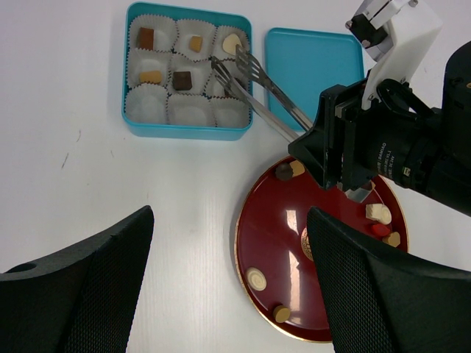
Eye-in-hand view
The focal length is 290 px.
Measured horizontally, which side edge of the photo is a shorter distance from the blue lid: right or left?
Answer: Right
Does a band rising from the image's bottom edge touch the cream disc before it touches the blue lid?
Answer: Yes
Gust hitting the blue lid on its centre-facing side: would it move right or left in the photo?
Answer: Right
